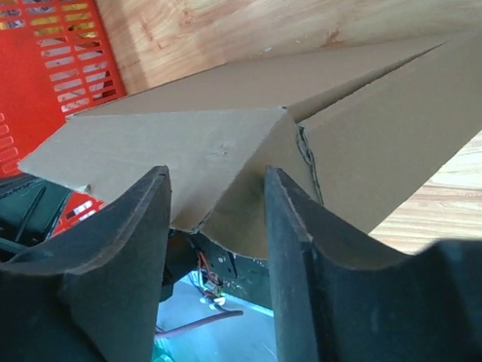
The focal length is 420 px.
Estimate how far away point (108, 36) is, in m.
0.640
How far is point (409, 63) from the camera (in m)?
0.213
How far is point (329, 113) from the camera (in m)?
0.171
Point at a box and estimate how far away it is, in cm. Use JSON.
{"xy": [358, 115], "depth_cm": 18.1}
